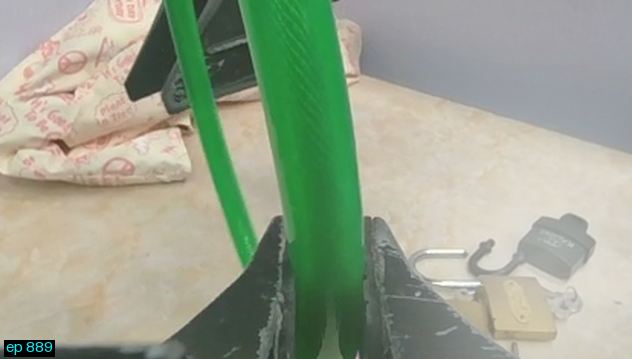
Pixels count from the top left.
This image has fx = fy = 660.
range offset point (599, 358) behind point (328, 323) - 403 mm.
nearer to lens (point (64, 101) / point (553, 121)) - Point (64, 101).
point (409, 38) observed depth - 971 mm.
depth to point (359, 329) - 114 mm.
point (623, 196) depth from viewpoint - 709 mm.
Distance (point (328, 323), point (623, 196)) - 684 mm.
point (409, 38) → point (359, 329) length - 898 mm.
